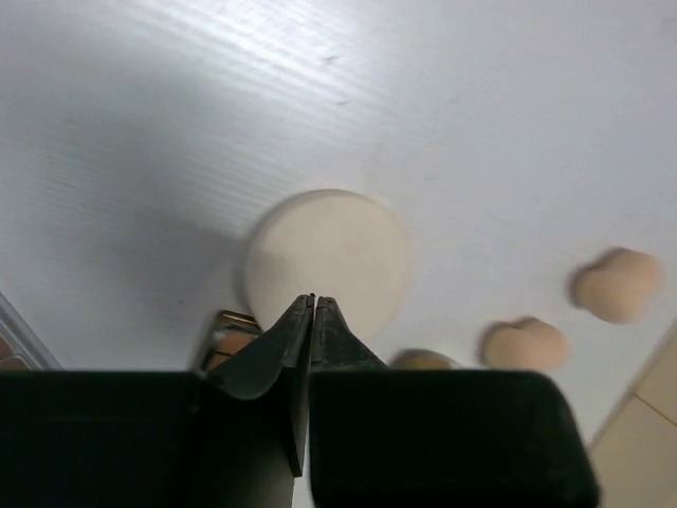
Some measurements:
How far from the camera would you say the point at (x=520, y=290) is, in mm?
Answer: Close to 278 millimetres.
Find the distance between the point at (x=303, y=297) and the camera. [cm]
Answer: About 14.4 centimetres.
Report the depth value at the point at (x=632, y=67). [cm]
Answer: It's about 23.0 centimetres away.
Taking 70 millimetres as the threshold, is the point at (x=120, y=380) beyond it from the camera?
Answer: No
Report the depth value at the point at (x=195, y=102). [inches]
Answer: It's 6.7 inches away.
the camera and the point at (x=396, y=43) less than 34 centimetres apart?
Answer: Yes
